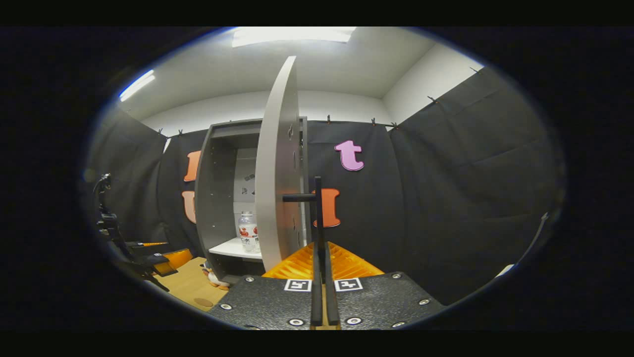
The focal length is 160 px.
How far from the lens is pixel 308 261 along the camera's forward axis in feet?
0.33

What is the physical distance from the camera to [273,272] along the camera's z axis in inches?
3.14

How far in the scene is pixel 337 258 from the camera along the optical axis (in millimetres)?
104

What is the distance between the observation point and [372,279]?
0.205 ft

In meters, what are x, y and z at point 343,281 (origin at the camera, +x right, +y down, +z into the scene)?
(0.013, 0.056, 0.064)

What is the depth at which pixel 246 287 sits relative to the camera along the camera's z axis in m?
0.06

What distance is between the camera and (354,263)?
0.09 meters

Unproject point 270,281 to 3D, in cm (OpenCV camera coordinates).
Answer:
(-2.5, 5.8, 6.4)

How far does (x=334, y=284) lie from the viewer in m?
0.06

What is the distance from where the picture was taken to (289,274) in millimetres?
78

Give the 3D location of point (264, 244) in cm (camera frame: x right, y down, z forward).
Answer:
(-3.8, 5.1, 10.1)

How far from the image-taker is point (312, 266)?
9.2 cm
